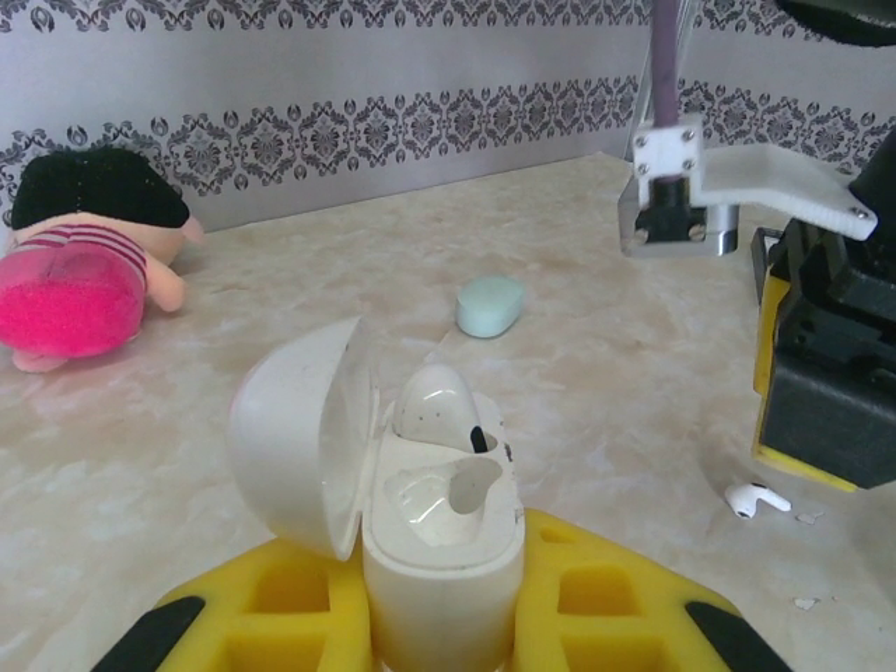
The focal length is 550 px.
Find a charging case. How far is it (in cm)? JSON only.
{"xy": [436, 525], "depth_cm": 7.0}
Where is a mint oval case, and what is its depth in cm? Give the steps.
Location: (490, 303)
Edge pixels: (455, 307), (522, 307)
Size in pixels = 522 - 455 = 67 px
Real size ~ 5.0 cm
Distance from the camera = focal length * real size / size in pixels = 550 * 5.0 / 67 = 41.0 cm
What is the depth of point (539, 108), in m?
0.70
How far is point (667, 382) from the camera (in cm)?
35.8
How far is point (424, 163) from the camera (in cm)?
63.1
